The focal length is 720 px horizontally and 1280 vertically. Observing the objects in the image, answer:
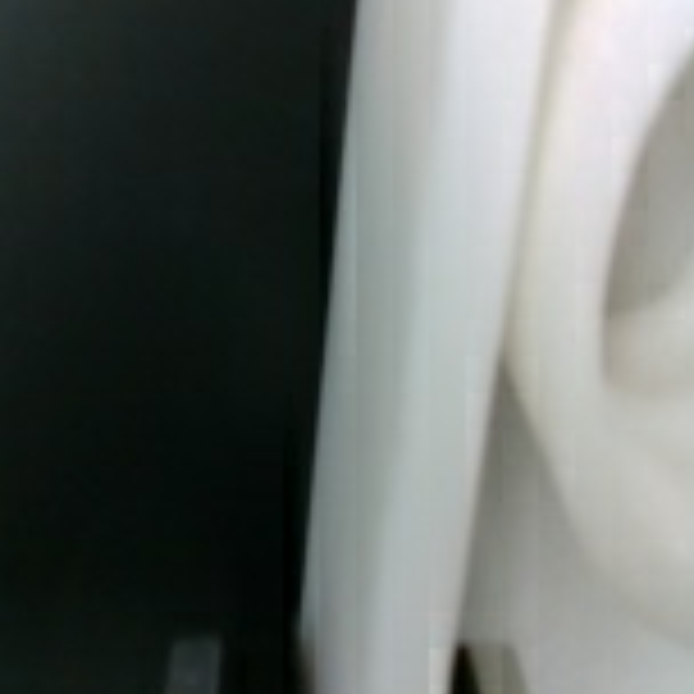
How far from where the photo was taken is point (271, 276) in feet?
0.261

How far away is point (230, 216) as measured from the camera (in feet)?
0.254

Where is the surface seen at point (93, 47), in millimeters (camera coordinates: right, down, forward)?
(-26, -17, 72)

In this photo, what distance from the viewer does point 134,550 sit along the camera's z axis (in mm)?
85

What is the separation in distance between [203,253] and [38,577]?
31mm

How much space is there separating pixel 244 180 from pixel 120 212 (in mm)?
13

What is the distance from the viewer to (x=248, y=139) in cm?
7.6

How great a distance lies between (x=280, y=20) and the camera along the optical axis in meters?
0.073

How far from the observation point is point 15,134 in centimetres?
7.3

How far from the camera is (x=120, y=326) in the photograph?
3.10 inches

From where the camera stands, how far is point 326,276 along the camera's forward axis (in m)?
0.080

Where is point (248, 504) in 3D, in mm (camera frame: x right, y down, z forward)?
(-12, 11, 85)

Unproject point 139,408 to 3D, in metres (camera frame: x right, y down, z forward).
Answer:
(-0.024, 0.004, 0.081)

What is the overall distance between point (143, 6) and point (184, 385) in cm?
2.4

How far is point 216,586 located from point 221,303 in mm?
21

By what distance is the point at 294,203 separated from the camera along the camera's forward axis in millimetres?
78
